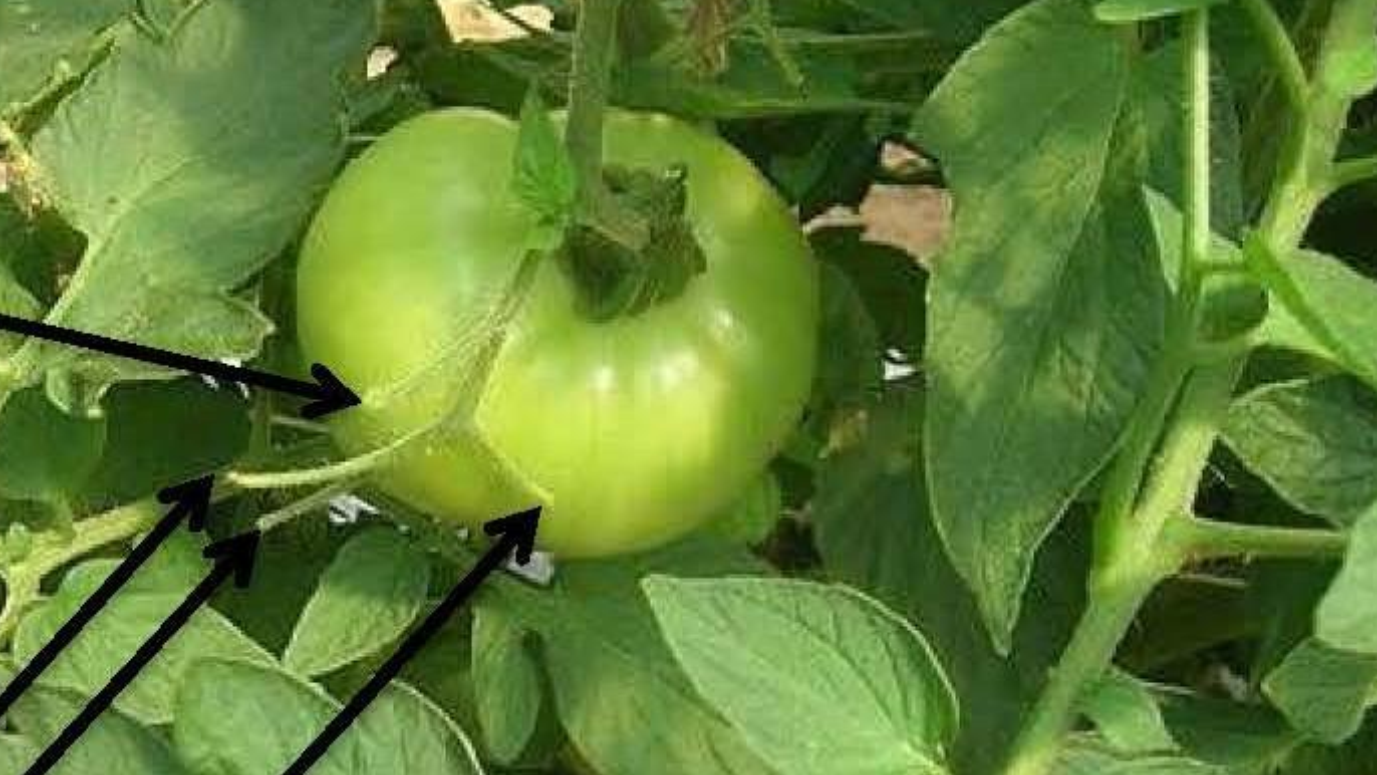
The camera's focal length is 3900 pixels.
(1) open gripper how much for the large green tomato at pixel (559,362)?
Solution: I'd say 8 cm.
